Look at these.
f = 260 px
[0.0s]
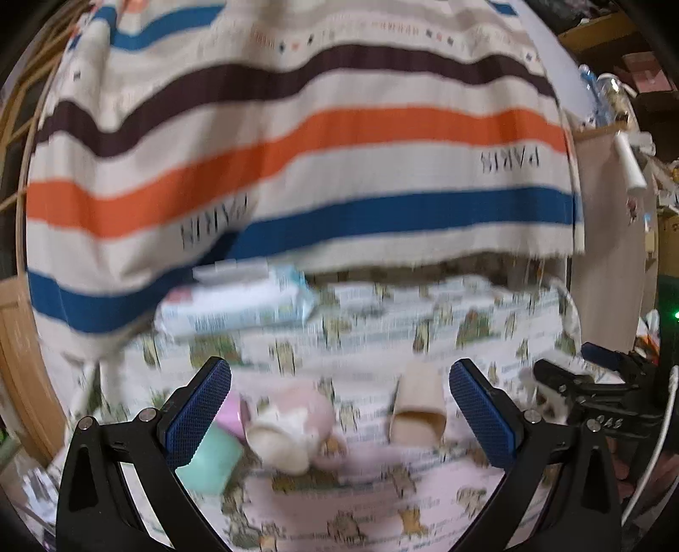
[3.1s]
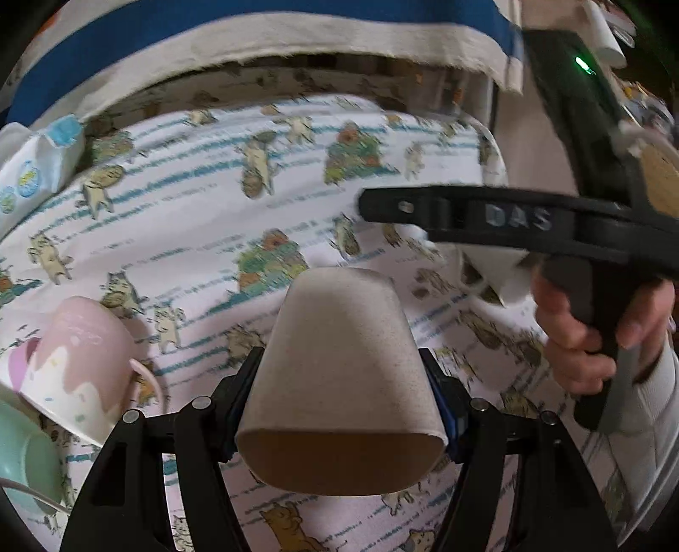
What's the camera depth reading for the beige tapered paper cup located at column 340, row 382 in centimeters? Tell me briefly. Roughly 7.5 cm from the viewpoint.
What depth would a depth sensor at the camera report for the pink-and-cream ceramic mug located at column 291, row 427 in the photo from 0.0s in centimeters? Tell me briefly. Roughly 23.7 cm from the viewpoint.
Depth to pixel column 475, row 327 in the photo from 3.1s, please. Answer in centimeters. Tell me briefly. Its depth is about 21.3 cm.
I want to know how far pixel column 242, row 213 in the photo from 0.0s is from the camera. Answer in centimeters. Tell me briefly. 36.7 cm or so.
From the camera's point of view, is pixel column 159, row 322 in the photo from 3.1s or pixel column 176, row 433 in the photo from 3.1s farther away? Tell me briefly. The farther one is pixel column 159, row 322 in the photo from 3.1s.
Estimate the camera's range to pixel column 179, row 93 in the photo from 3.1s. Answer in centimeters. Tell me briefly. Around 21.1 cm.
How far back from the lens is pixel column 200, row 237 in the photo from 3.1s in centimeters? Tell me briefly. Around 19.5 cm.
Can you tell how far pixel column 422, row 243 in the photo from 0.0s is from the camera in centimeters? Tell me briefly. Maybe 37.9 cm.
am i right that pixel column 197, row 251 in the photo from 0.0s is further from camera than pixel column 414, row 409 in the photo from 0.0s Yes
